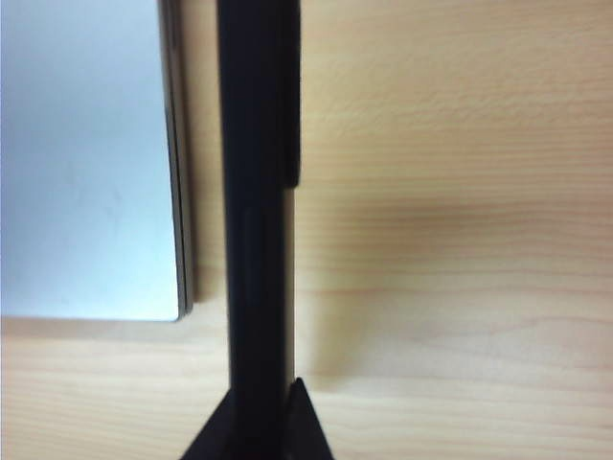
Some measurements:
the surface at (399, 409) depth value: 19.4 centimetres
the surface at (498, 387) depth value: 18.4 centimetres
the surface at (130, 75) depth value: 19.2 centimetres
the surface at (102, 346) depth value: 22.6 centimetres
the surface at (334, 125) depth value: 19.2 centimetres
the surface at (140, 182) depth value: 19.4 centimetres
